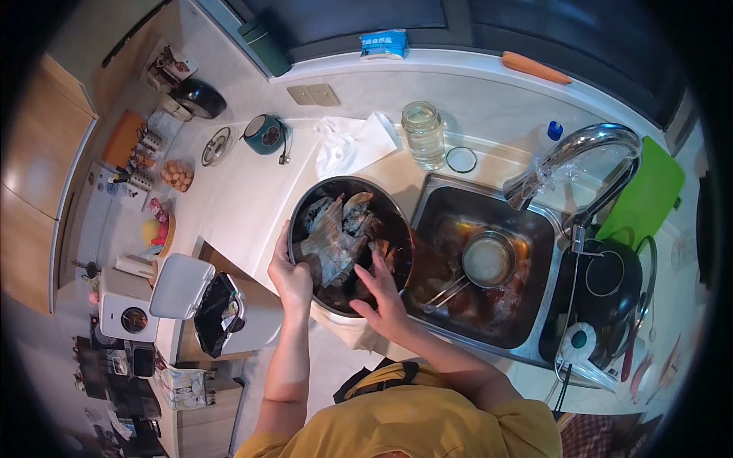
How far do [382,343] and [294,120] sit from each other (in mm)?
841

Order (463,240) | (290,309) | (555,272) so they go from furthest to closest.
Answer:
(463,240), (555,272), (290,309)

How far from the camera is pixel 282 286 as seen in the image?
311 mm

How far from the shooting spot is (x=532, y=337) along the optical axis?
16.16 inches

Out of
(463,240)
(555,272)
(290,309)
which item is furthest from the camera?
(463,240)

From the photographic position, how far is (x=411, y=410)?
229 mm

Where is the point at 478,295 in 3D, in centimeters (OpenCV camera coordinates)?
(37.6, 20.5, 64.6)

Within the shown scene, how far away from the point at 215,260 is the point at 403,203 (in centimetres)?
98.2

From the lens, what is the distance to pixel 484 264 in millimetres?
705

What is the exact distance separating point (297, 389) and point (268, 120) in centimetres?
87.3

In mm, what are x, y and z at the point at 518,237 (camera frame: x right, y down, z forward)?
(532, 23, 648)

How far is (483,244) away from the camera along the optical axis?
723 mm

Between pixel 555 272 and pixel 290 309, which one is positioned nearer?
pixel 290 309

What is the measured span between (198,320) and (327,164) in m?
1.02

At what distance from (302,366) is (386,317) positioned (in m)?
0.16

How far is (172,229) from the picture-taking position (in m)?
1.08

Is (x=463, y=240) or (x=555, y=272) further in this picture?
(x=463, y=240)

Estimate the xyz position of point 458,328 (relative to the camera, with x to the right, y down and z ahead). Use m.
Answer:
(0.300, 0.295, 0.618)

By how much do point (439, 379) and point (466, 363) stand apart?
59 millimetres

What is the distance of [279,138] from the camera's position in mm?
847

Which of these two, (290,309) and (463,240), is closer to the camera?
(290,309)

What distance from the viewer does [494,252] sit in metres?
0.71

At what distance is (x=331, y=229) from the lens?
0.41 m
